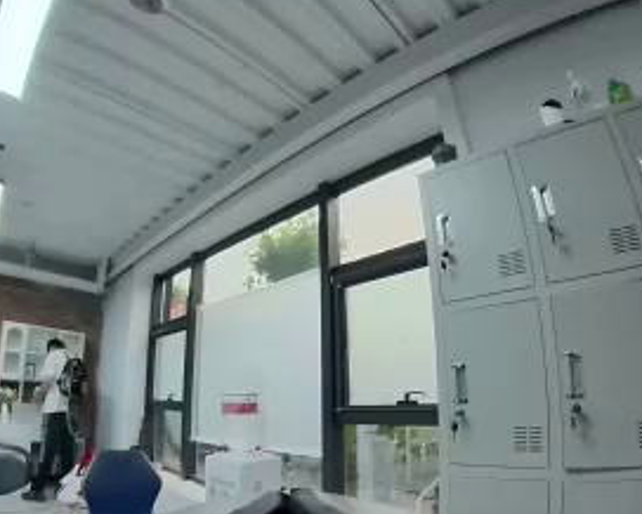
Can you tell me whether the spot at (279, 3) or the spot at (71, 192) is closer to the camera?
The spot at (279, 3)
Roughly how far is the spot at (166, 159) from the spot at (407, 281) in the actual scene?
About 2.13 meters
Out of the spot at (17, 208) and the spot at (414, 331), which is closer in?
The spot at (414, 331)
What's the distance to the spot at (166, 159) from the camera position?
About 2.77 meters
